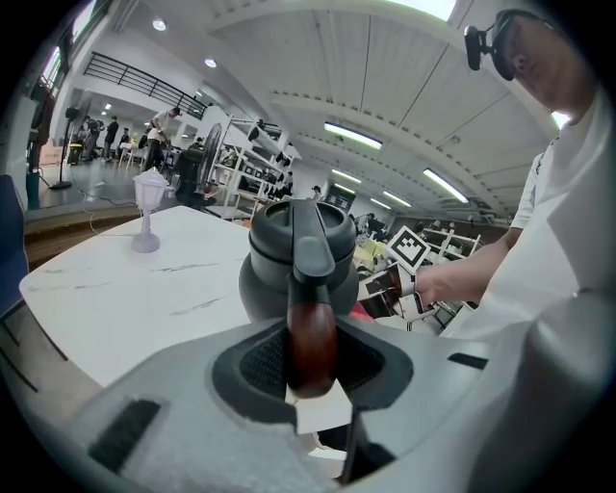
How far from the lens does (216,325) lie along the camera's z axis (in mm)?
199

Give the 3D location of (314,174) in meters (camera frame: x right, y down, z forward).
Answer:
(0.244, -2.583, 5.078)

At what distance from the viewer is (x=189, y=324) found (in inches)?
6.89

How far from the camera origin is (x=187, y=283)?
241mm

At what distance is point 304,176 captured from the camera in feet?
16.72

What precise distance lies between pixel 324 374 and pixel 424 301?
9.79 inches

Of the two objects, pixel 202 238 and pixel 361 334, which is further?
pixel 202 238

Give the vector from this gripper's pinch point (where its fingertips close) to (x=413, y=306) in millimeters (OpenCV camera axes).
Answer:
(175, 55, 97)

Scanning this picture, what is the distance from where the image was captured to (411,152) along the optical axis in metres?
2.45

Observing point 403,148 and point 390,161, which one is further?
point 390,161

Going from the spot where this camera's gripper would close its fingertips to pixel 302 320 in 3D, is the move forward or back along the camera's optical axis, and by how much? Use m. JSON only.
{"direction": "back", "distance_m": 0.037}

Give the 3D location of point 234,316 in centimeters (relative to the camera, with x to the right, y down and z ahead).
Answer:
(-13.4, 13.2, 23.3)

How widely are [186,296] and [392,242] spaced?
1.274ft

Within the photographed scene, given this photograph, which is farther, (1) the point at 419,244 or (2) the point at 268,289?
(1) the point at 419,244

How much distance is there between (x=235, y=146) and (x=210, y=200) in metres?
1.04

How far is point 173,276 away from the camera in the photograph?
23.4cm

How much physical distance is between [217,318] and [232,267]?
170mm

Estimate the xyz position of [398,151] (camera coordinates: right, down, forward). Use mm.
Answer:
(2097, -2133, 2676)

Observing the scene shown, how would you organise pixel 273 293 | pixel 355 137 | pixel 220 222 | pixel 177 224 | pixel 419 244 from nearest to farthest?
pixel 273 293 → pixel 419 244 → pixel 177 224 → pixel 220 222 → pixel 355 137

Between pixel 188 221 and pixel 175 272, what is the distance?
0.32 m

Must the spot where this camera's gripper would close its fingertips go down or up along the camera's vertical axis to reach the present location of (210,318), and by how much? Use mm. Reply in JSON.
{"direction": "down", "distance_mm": 74}

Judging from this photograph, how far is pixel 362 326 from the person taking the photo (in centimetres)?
7.6

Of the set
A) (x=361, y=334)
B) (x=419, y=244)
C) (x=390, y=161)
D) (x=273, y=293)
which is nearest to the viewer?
(x=361, y=334)

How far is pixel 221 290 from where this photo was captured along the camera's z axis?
27.6cm

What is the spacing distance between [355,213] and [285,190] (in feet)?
8.97

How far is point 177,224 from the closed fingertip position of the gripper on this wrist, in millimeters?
575

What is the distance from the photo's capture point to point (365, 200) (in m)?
5.27
